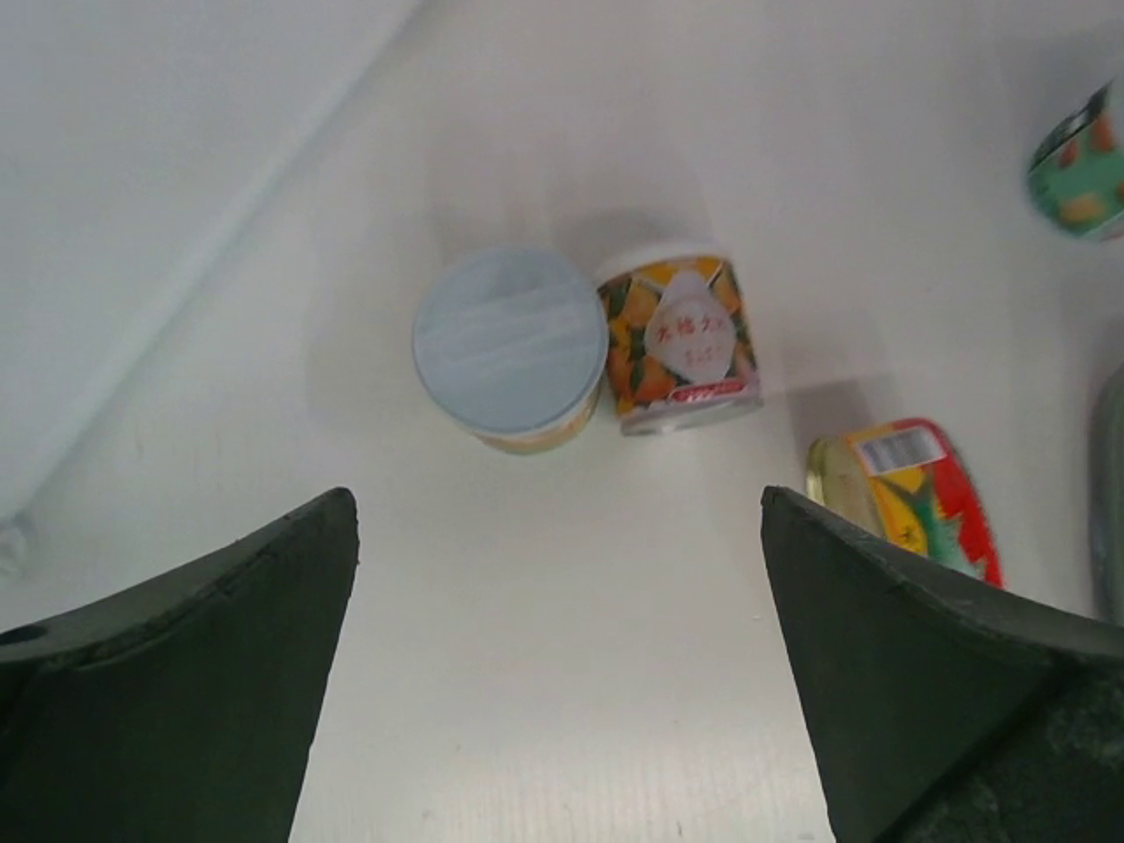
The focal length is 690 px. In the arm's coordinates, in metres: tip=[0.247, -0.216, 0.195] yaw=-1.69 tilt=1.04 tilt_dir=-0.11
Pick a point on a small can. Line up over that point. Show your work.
Small can: at (896, 478)
Going straight down, the gripper lands at: (565, 524)
Gap right in the image ≈ 0.131 m
Gap up in the image ≈ 0.016 m
Image right, in the arm's axes = (cos(yaw), sin(yaw)) = (cos(-1.69), sin(-1.69)) = (-0.119, -0.993)
Image up, in the arm's axes = (-sin(yaw), cos(yaw)) = (0.993, -0.119)
Move = gap right · image right + gap up · image up = 0.131 · (-0.119, -0.993) + 0.016 · (0.993, -0.119) = (0.000, -0.132) m
New position = tip + move = (0.247, -0.216) + (0.000, -0.132) = (0.247, -0.348) m
Length of the move = √(0.000² + (-0.132)²) = 0.132 m
Lined up before the move (within 0.02 m)? 0.132 ≥ 0.02, so no
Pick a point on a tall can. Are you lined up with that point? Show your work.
Tall can: at (1075, 180)
Going straight down, the gripper lands at: (565, 524)
Gap right in the image ≈ 0.240 m
Gap up in the image ≈ 0.157 m
Image right, in the arm's axes = (cos(yaw), sin(yaw)) = (cos(-1.69), sin(-1.69)) = (-0.119, -0.993)
Image up, in the arm's axes = (-sin(yaw), cos(yaw)) = (0.993, -0.119)
Move = gap right · image right + gap up · image up = 0.240 · (-0.119, -0.993) + 0.157 · (0.993, -0.119) = (0.127, -0.257) m
New position = tip + move = (0.247, -0.216) + (0.127, -0.257) = (0.374, -0.473) m
Length of the move = √(0.127² + (-0.257)²) = 0.287 m
Lined up (within 0.02 m)? 0.287 ≥ 0.02, so no
